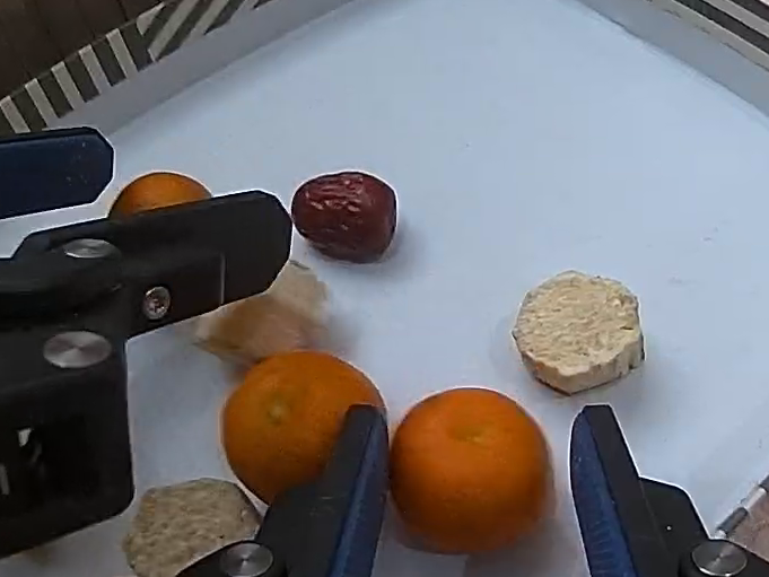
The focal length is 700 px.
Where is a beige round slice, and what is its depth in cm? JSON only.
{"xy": [578, 332], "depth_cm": 14.4}
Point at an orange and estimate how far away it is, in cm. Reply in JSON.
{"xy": [471, 470], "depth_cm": 11.3}
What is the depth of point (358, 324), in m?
0.168
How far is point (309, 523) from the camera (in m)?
0.087
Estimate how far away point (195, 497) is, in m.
0.125
